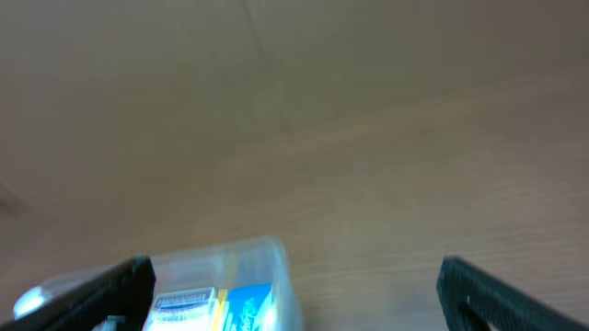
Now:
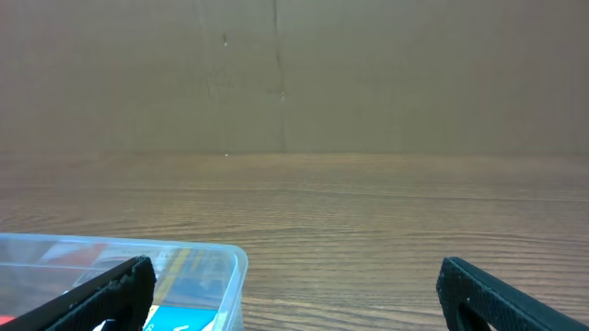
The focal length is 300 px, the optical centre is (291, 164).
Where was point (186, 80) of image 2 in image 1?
[189, 99]
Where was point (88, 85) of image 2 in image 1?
[107, 126]
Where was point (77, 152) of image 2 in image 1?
[116, 185]
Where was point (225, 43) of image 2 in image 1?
[214, 57]
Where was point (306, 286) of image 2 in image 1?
[340, 256]
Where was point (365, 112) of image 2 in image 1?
[358, 82]
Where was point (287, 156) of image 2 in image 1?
[298, 141]
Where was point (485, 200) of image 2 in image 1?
[483, 139]
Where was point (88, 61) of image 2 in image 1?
[101, 106]
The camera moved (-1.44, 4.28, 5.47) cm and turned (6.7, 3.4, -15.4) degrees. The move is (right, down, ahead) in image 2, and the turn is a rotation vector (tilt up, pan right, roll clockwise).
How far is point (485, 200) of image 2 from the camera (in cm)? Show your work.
Same point in image 1: (483, 139)
Lens distortion: small
With the camera's turn undone = (483, 139) rotated by (-6.7, -3.4, 15.4) degrees = (455, 222)
Parallax in x = 455 − 485 = -30 px
Pixels from centre = 455 − 291 = 164 px
Depth = (focal length × move right − pixels from centre × move ahead) / parallax = (300 × (-1.44) − 164 × 5.47) / (-30) = (-432 − 897.08) / (-30) = -1329.08 / (-30) = 44.3 cm
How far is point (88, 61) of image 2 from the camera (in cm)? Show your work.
Same point in image 1: (101, 106)
Lens distortion: small
With the camera's turn undone = (101, 106) rotated by (-6.7, -3.4, 15.4) degrees = (99, 89)
Parallax in y = 89 − 61 = 28 px
Pixels from centre = 89 − 164 = -75 px
Depth = (focal length × move down − pixels from centre × move ahead) / parallax = (300 × 4.28 − (-75) × 5.47) / 28 = (1284 − (-410.25)) / 28 = 1694.25 / 28 = 60.5 cm
